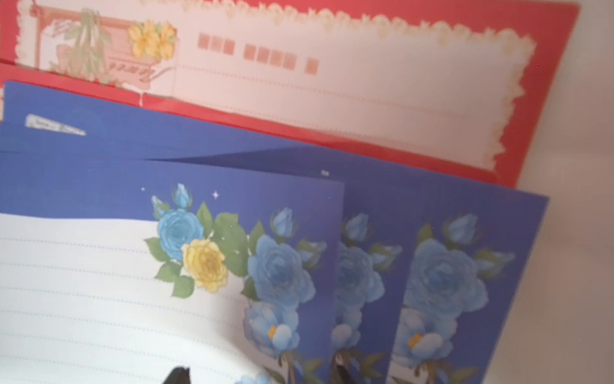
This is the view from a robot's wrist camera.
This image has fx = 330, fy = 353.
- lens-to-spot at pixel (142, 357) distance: 11.4 cm
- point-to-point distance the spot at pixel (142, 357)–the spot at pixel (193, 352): 2.0 cm
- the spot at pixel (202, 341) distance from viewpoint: 11.3 cm
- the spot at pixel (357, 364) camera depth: 11.1 cm
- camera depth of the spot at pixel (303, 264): 10.4 cm
